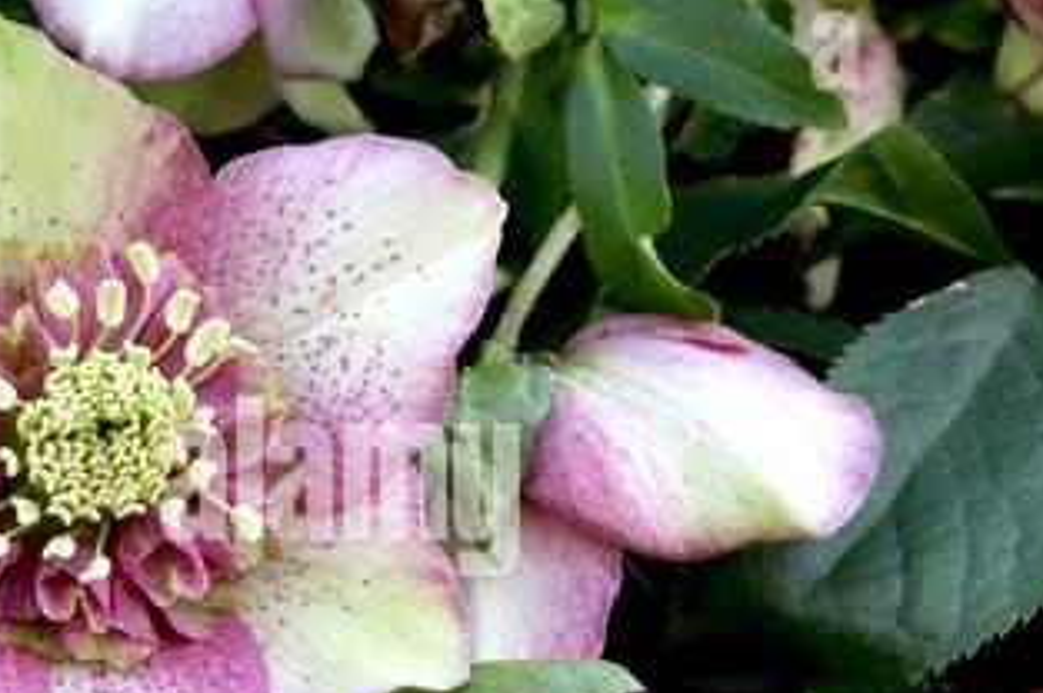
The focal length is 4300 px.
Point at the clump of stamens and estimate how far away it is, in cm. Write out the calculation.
Location: (101, 424)
Opposite edges: (8, 558), (191, 288)
Apparent size = √((191 − 8)² + (558 − 288)²) = 326 px
Actual size ≈ 2.7 cm
Distance = focal length × actual size ÷ apparent size = 4300 × 2.7 ÷ 326 = 35.6 cm
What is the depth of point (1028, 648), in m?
0.415
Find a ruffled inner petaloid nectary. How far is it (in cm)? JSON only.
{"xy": [88, 458], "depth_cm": 35.9}
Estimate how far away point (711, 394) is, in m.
0.362
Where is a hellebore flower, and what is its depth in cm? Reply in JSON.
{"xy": [78, 471], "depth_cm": 36.0}
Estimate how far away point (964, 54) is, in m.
0.435
